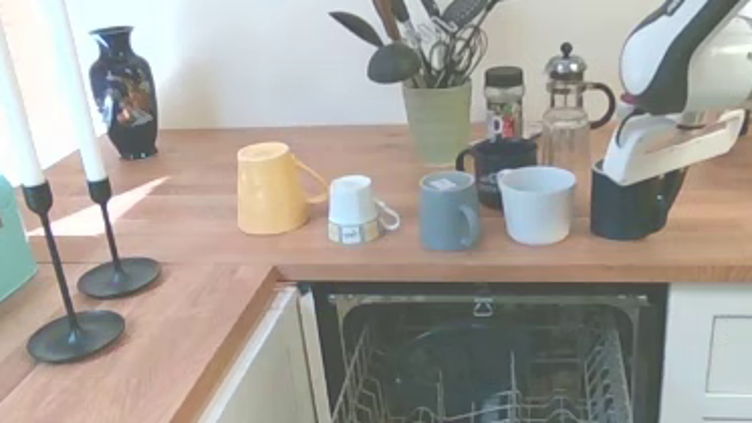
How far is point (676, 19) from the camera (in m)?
0.747
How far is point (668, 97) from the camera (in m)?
0.784
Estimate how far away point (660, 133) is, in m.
0.931
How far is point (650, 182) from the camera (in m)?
1.006
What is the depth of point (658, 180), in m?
0.993
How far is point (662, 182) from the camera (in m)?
1.000
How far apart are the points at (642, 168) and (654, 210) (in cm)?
9.7
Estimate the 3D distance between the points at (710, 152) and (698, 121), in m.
0.101
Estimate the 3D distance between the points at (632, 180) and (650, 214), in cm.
10.3
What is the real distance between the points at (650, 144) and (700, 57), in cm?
18.4
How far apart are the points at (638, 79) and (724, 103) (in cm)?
9.3
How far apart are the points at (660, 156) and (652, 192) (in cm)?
6.9
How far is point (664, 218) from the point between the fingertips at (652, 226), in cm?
2.1
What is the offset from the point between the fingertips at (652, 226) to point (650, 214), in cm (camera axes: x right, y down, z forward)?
-1.1, -1.6, -2.7
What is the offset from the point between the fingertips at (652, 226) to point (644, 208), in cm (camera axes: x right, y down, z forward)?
-1.7, -2.4, -2.1
